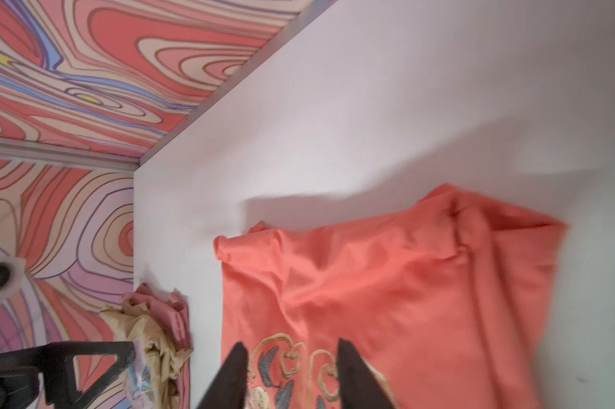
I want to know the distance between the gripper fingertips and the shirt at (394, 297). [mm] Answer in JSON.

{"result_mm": 94}

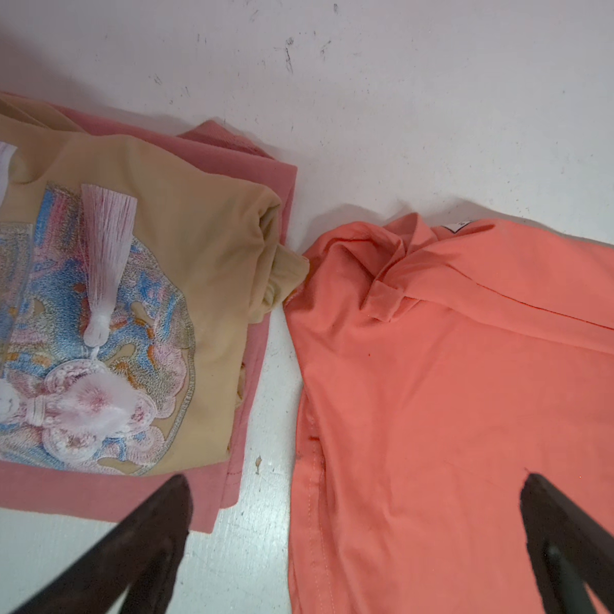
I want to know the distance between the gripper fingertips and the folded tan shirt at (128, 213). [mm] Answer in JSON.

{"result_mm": 166}

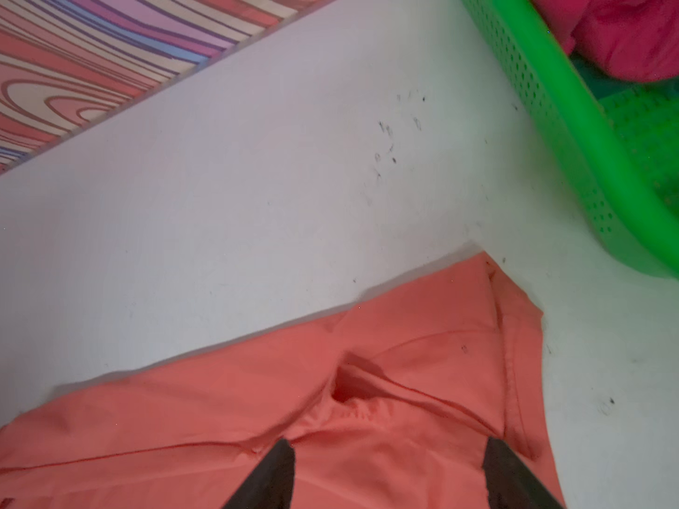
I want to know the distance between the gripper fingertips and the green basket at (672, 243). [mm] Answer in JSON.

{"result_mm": 115}

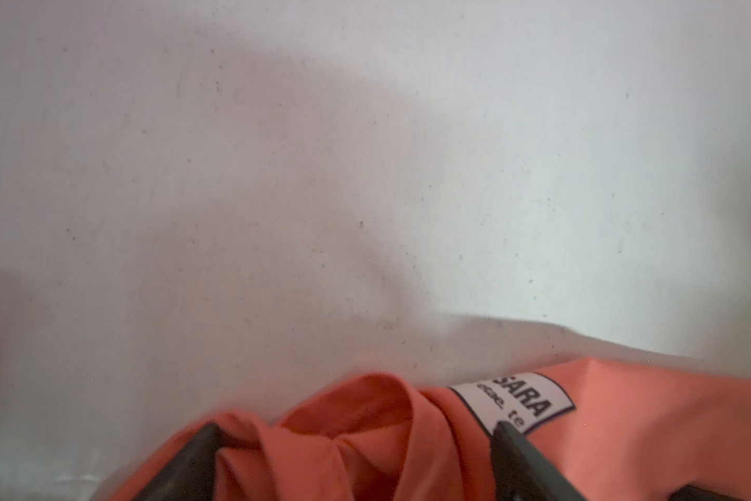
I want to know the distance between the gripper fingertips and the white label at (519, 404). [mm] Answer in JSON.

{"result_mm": 57}

